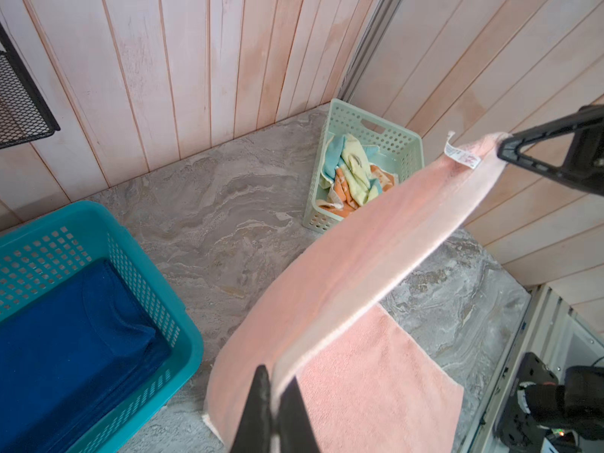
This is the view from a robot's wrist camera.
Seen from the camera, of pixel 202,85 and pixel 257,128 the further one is pixel 257,128.
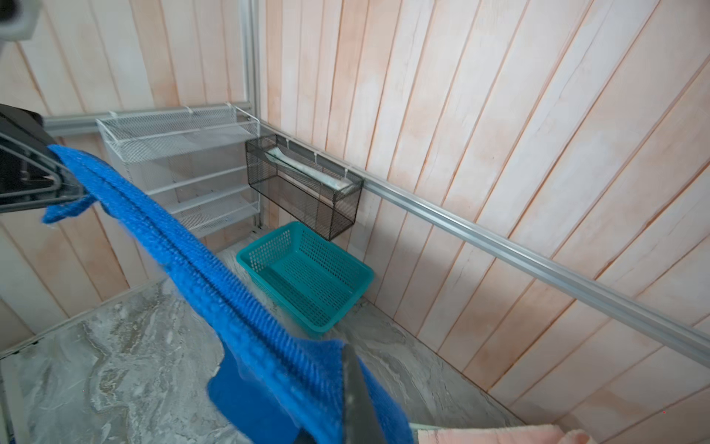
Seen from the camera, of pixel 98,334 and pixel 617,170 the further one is pixel 98,334.
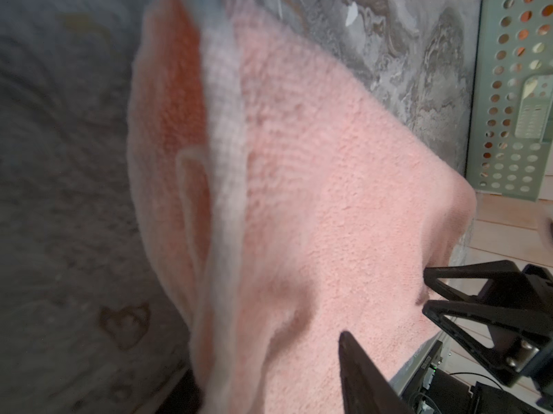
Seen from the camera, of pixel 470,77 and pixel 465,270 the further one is pixel 470,77.
